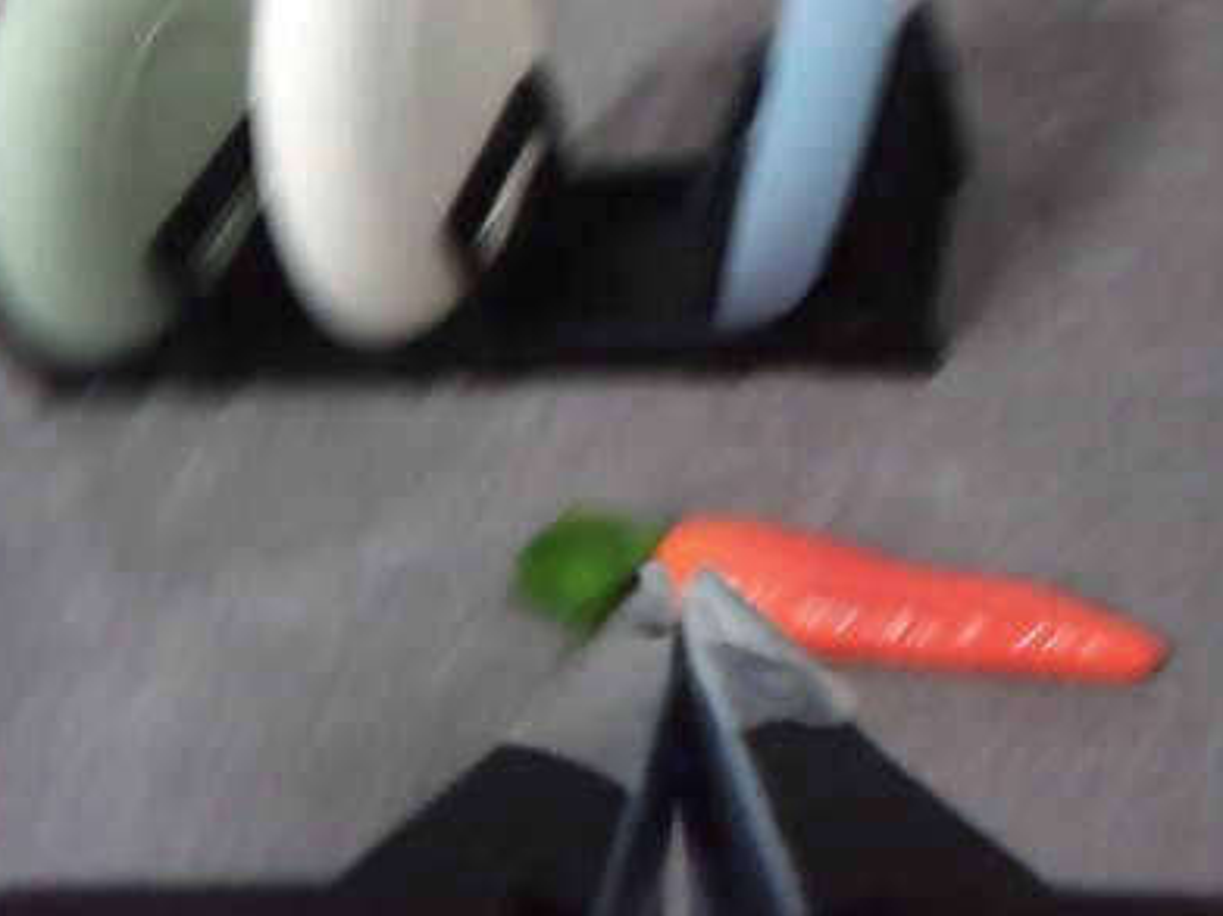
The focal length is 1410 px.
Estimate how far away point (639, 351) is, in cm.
51.3
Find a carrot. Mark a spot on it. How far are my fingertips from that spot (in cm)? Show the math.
Where the fingertips would meet: pixel (680, 614), depth: about 13.4 cm
Carrot: pixel (908, 604), depth: about 38.4 cm
Forward = object depth - fingertip depth = 38.4 - 13.4 = 25.0 cm
Right of the fingertips: about 6.2 cm
Down from the fingertips: about 4.6 cm
Total distance = sqrt(forward^2 + right^2 + down^2) = sqrt(25.0^2 + 6.2^2 + 4.6^2) = 26.2 cm
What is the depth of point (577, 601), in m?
0.418
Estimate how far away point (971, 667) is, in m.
0.383
